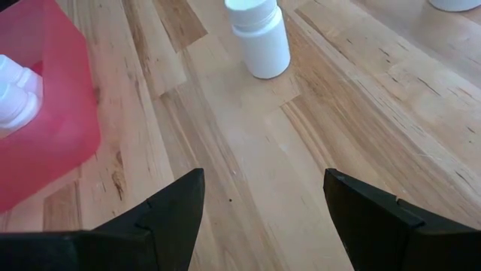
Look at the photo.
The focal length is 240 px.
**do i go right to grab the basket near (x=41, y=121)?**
no

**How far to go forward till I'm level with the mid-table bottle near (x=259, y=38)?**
Around 9.3 cm to go.

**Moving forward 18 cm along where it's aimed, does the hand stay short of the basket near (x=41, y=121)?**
no

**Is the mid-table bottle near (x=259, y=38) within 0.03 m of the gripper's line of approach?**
no

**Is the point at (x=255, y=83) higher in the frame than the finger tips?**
Yes.

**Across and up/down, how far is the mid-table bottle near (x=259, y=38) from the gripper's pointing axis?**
Move 0.1 cm to the right and 6.0 cm up.

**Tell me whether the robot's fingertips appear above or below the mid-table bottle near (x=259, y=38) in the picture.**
In the picture, the robot's fingertips are below the mid-table bottle near (x=259, y=38).

